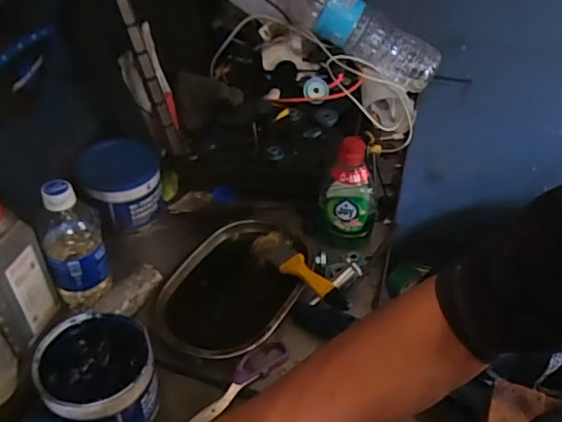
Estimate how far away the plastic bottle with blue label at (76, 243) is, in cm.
59.4
